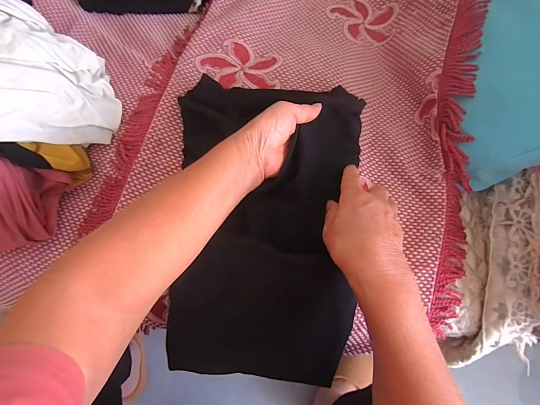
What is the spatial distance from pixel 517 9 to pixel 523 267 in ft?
1.042

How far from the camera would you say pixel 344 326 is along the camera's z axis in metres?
0.346

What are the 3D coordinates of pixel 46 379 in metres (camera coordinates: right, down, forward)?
(-0.129, 0.102, 0.174)

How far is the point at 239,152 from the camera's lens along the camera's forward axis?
1.054 ft

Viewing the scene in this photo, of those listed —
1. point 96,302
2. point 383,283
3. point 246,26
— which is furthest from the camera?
point 246,26

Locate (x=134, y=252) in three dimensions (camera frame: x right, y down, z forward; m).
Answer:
(-0.108, 0.040, 0.241)

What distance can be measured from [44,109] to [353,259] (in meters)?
0.376

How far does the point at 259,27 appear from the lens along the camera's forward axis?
0.476 metres

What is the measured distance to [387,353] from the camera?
252 mm

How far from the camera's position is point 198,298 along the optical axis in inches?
13.78

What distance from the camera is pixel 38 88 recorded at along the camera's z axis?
0.343 m

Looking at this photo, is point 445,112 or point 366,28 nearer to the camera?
point 445,112

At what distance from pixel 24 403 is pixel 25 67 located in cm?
34.8

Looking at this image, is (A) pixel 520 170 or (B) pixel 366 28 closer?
(A) pixel 520 170

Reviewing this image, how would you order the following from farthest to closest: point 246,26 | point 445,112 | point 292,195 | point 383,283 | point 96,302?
point 246,26 → point 445,112 → point 292,195 → point 383,283 → point 96,302

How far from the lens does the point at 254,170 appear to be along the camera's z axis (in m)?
0.330

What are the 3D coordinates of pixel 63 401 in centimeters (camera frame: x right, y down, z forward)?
(-12.0, 11.6, 17.6)

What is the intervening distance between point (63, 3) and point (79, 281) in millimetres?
499

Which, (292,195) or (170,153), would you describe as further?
(170,153)

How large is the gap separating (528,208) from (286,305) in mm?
314

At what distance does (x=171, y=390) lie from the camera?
0.711 m

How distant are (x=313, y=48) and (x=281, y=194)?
10.45 inches

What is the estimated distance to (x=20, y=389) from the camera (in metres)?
0.163
